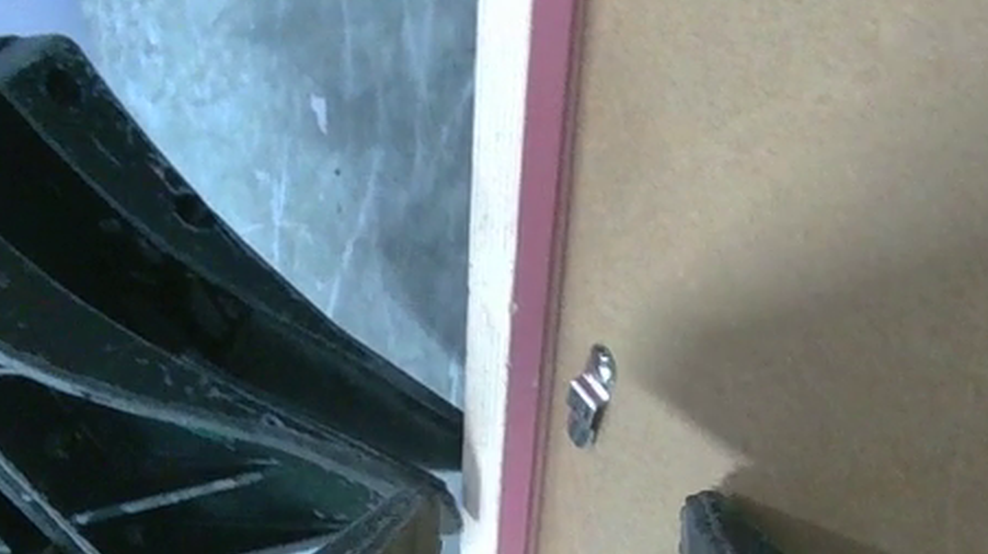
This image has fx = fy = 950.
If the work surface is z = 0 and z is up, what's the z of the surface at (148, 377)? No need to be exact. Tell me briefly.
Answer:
Its height is 6 cm.
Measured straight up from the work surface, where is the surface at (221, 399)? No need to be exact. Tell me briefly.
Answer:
It's 5 cm up.
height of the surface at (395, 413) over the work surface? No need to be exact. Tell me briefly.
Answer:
Its height is 2 cm.
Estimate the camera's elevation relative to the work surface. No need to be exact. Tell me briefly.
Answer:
It's 10 cm up.
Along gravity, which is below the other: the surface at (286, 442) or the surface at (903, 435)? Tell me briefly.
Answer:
It's the surface at (903, 435).
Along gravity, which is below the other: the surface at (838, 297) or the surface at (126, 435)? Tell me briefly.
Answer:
The surface at (838, 297) is lower.
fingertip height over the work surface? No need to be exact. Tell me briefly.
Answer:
I'd estimate 2 cm.
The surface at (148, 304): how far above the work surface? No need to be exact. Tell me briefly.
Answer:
Its height is 6 cm.
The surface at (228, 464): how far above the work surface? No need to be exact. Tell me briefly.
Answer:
Its height is 5 cm.
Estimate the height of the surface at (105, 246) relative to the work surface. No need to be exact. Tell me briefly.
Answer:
Its height is 6 cm.
